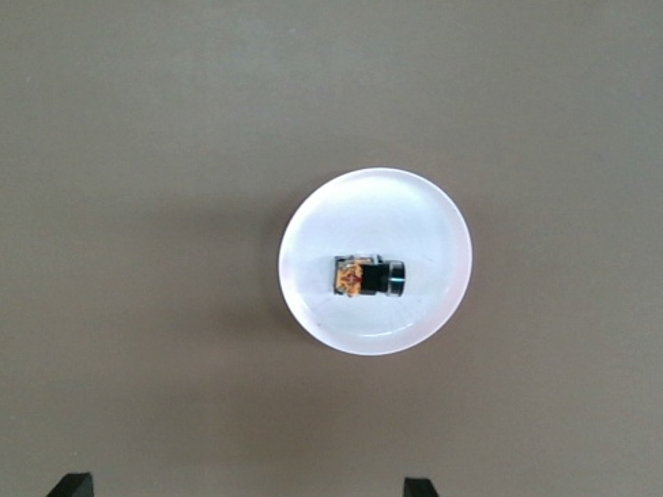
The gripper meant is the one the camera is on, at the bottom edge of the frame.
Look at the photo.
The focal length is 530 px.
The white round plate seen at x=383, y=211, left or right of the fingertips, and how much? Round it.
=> Maybe 0.11m to the right.
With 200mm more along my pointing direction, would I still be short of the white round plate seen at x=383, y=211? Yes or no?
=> Yes
